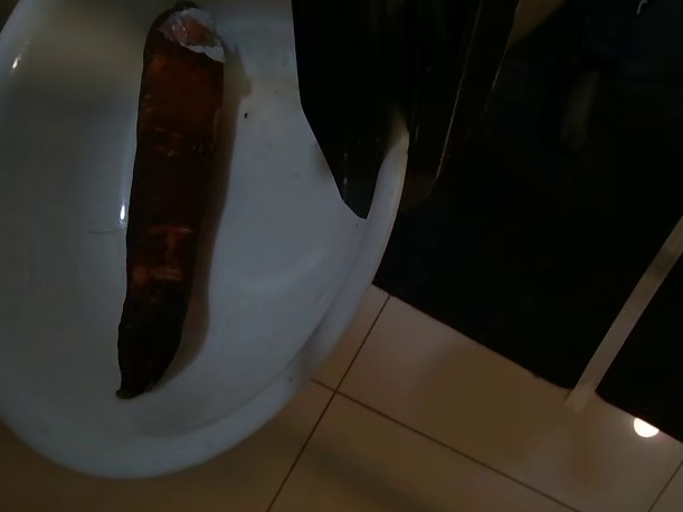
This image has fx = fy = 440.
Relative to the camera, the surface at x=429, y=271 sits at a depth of 699 mm.
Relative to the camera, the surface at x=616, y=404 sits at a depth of 728 mm.
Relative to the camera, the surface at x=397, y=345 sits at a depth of 715 mm.
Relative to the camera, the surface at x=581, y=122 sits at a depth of 656 mm.
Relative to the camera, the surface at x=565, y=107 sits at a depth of 655 mm.
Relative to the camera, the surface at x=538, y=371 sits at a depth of 719 mm.
